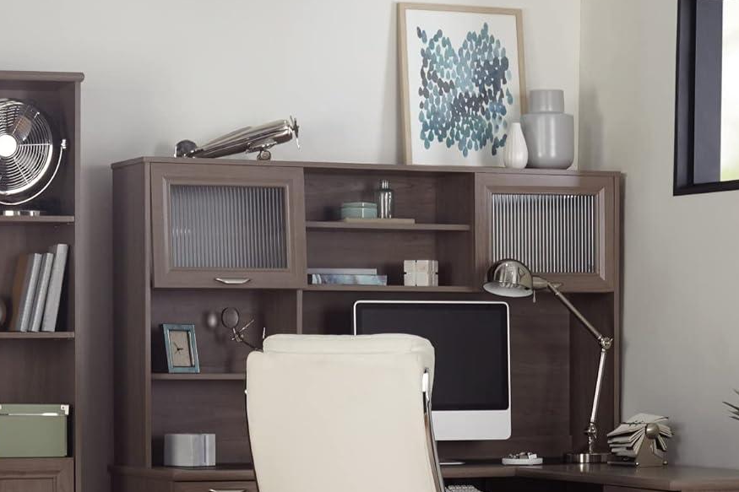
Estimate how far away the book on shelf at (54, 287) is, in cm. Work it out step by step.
Endpoints: (61, 243), (48, 332)
Actual size ≈ 28.6 cm
Size in the image = √((61 − 48)² + (332 − 243)²) = 90 px
Focal length ≈ 1930 px
Depth = focal length × actual size ÷ size in the image = 1930 × 28.6 ÷ 90 = 613.3 cm
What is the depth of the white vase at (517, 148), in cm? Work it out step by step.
Endpoints: (515, 121), (515, 169)
Actual size ≈ 16.5 cm
Size in the image = 169 − 121 = 48 px
Depth = focal length × actual size ÷ size in the image = 1930 × 16.5 ÷ 48 = 663.4 cm
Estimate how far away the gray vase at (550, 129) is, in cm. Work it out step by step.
Endpoints: (547, 89), (547, 169)
Actual size ≈ 28.2 cm
Size in the image = 169 − 89 = 80 px
Depth = focal length × actual size ÷ size in the image = 1930 × 28.2 ÷ 80 = 680.3 cm
